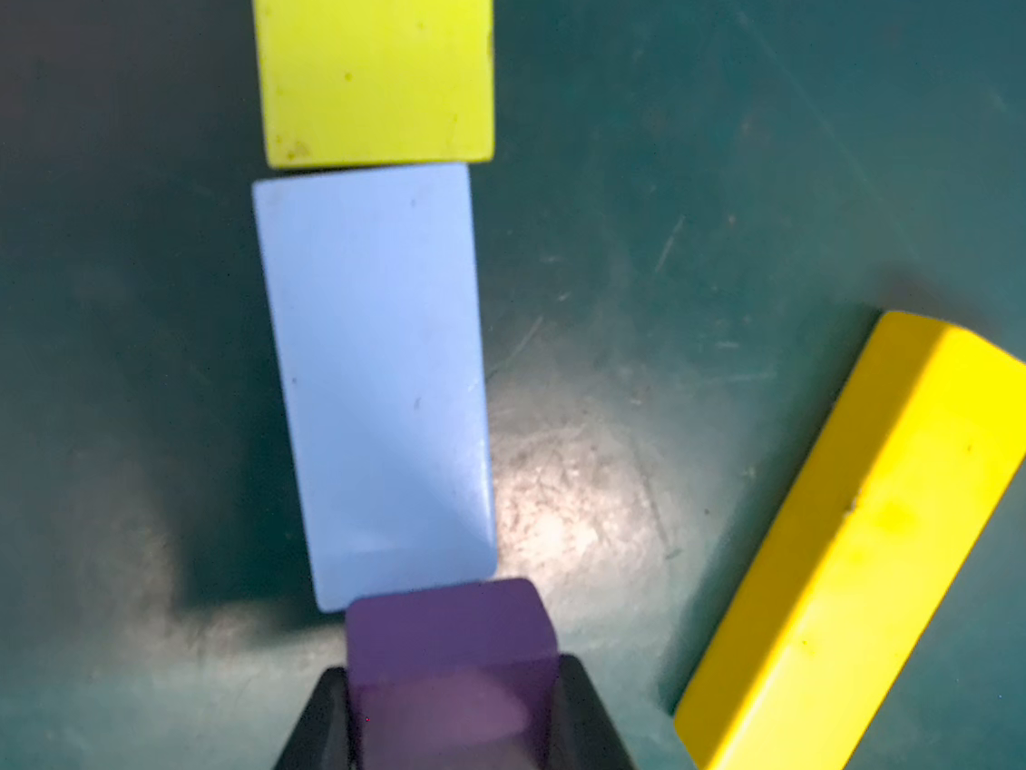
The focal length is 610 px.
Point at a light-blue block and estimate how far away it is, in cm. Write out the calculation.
Position in the image: (363, 236)
Endpoints: (359, 170), (400, 592)
Span in the image = sqrt((400 - 359)^2 + (592 - 170)^2) = 424 px
Actual span ≈ 6.0 cm
Depth = focal length * actual span / span in the image = 610 * 6.0 / 424 = 8.6 cm
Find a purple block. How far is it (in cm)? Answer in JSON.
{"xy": [454, 652], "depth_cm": 8.7}
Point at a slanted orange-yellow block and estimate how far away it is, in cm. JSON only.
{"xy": [943, 406], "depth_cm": 10.6}
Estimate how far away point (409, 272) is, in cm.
8.3
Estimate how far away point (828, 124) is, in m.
0.10
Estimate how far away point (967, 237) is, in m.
0.12
